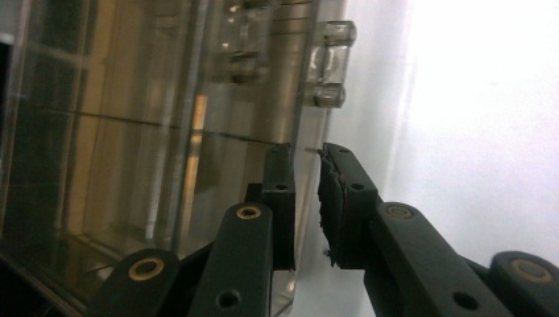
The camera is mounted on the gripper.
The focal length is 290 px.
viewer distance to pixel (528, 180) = 5 inches.
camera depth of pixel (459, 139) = 6 inches.
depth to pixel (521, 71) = 5 inches.
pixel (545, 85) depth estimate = 5 inches.
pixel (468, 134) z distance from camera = 5 inches.
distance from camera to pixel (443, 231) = 6 inches.
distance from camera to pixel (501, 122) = 5 inches.
